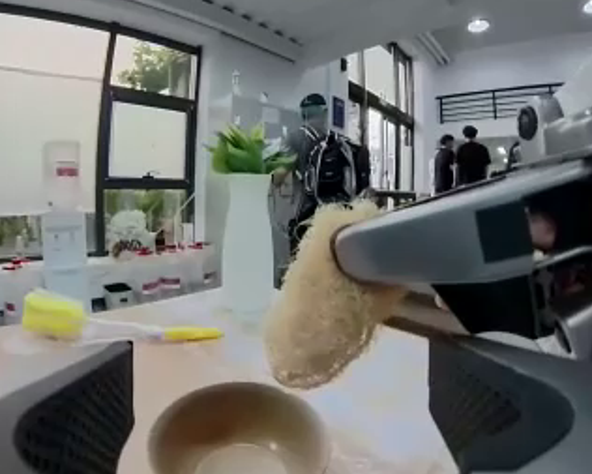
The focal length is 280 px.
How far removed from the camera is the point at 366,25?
255.0cm

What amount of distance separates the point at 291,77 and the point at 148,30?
180.6 centimetres

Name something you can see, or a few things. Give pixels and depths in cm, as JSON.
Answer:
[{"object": "bowl", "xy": [242, 448], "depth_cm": 19.9}, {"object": "scrubber", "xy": [317, 293], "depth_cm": 13.0}]

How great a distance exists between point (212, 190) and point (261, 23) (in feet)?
6.695

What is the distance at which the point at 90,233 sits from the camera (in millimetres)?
2199

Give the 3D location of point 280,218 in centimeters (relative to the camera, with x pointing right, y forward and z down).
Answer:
(-15.7, 273.8, -18.3)

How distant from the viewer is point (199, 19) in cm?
221.4

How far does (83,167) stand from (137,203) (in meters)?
0.609

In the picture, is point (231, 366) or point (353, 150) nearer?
point (231, 366)

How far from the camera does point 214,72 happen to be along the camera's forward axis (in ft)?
8.391

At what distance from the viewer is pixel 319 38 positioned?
2.985 metres

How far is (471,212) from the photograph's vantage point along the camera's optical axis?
8.9cm

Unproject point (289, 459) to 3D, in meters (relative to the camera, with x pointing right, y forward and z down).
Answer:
(-0.003, 0.186, 0.169)

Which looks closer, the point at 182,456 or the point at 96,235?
the point at 182,456

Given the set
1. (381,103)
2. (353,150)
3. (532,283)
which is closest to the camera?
(532,283)

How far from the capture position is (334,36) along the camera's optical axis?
9.354 feet

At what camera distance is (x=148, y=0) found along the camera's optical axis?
71.15 inches

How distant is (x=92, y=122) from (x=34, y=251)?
1.270 m
